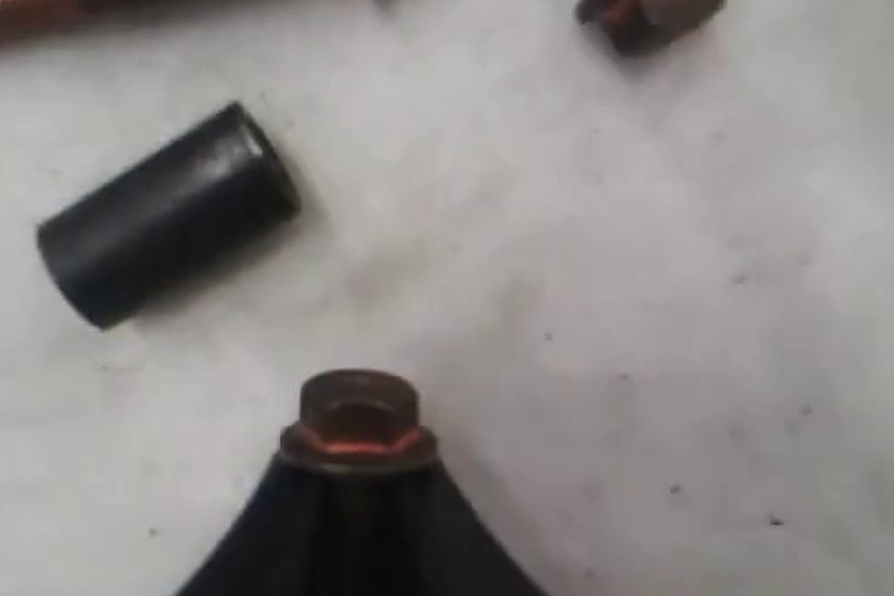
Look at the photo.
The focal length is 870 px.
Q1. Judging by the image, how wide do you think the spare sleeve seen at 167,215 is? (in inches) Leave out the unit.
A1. 0.7

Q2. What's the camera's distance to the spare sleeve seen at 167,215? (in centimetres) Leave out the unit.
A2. 12.7

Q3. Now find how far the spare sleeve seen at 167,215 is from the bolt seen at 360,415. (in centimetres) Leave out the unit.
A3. 4.4

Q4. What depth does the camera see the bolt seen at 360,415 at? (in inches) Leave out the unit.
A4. 4.2

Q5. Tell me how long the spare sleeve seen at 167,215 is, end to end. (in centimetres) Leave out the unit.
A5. 3.7

